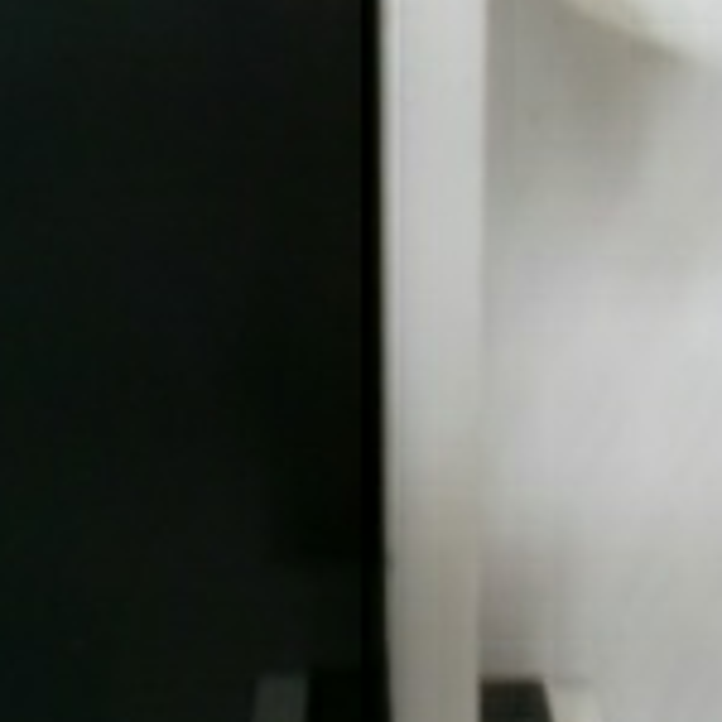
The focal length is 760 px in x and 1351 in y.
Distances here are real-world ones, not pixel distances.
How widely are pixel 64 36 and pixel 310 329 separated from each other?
0.100ft

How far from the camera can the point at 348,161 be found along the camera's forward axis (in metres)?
0.08

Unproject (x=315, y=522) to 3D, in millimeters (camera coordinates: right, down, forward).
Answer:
(-5, 10, 87)

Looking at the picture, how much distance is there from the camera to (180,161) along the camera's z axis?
0.08 meters

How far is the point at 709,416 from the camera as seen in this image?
83 millimetres

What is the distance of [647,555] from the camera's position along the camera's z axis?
0.09 meters

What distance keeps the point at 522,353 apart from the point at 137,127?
43 millimetres

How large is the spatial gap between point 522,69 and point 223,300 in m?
0.04

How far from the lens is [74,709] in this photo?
9.2 cm

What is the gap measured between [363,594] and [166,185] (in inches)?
1.32

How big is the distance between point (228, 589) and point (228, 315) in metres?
0.02

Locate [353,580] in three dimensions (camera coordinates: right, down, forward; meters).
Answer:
(-0.001, 0.014, 0.087)

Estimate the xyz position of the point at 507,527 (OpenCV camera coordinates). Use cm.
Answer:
(1.7, 1.1, 8.6)

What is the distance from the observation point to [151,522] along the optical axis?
0.09 m

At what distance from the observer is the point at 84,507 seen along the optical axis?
8.7cm

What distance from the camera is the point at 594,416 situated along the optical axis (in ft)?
0.28

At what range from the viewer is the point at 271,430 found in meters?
0.09
